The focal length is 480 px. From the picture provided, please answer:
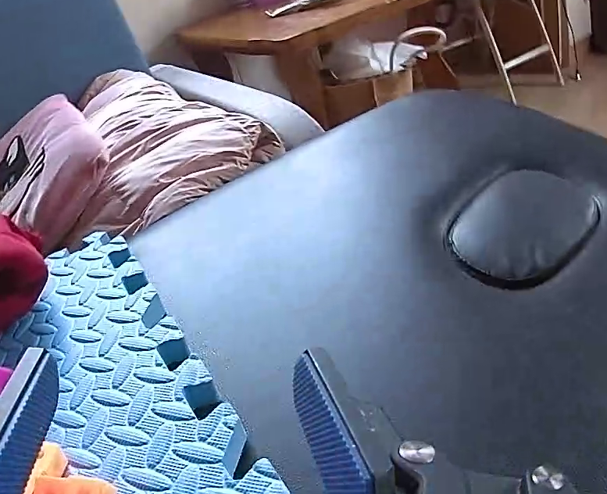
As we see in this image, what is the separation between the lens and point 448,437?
0.245 m

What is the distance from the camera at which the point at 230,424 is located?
9.92 inches

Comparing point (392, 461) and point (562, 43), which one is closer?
point (392, 461)

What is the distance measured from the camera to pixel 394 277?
1.161 feet

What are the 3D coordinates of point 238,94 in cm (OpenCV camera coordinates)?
(-9.6, -23.9, 72.5)

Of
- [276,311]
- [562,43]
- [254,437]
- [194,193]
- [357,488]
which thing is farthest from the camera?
[562,43]

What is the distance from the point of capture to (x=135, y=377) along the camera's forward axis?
0.287m

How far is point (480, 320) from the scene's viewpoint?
313mm

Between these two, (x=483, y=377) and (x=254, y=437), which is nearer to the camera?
(x=254, y=437)

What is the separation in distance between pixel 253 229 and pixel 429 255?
0.156 m

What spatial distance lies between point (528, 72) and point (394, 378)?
1872 mm

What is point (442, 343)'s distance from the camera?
300 mm

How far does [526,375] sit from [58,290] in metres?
0.372

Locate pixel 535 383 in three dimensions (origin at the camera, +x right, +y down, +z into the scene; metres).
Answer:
(0.148, 0.082, 0.265)

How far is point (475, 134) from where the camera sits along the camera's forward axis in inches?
19.74

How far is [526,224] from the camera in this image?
374mm

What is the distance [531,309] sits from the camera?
0.312 meters

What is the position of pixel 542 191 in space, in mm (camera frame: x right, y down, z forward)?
(224, -47, 402)

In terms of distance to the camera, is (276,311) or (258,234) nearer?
(276,311)

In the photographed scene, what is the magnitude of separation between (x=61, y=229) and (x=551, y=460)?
55.8cm

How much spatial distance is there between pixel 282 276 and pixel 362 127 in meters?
0.260

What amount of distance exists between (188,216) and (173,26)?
96.0cm

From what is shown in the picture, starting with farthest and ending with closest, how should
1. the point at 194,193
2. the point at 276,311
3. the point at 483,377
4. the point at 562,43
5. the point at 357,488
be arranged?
1. the point at 562,43
2. the point at 194,193
3. the point at 276,311
4. the point at 483,377
5. the point at 357,488
